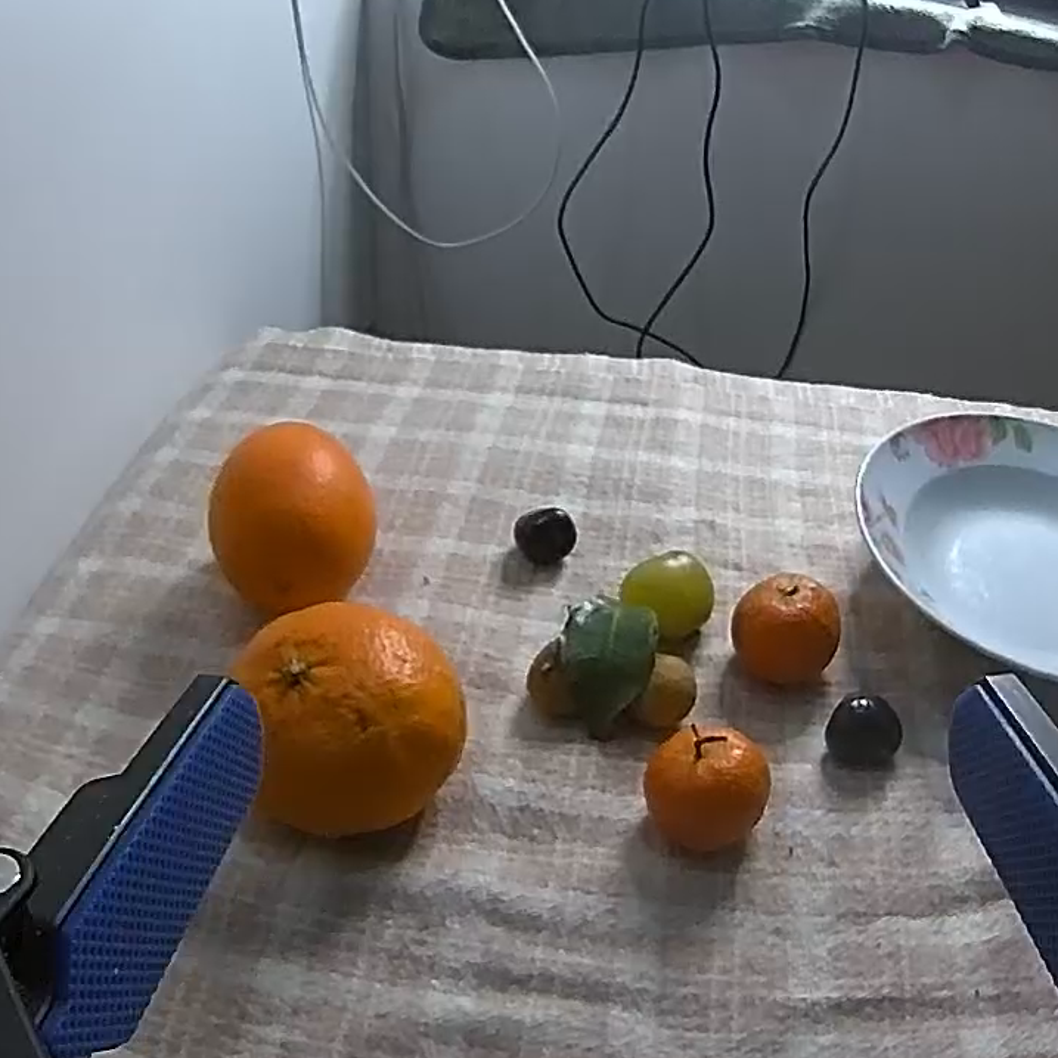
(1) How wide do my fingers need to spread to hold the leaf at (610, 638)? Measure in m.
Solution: Maybe 0.029 m.
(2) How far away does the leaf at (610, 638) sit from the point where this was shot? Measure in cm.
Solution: It's about 29.5 cm away.
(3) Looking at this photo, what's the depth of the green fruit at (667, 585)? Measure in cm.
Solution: About 32.5 cm.
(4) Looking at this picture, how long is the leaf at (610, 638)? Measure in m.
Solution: around 0.044 m
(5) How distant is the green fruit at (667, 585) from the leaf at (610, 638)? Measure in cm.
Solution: approx 3.9 cm
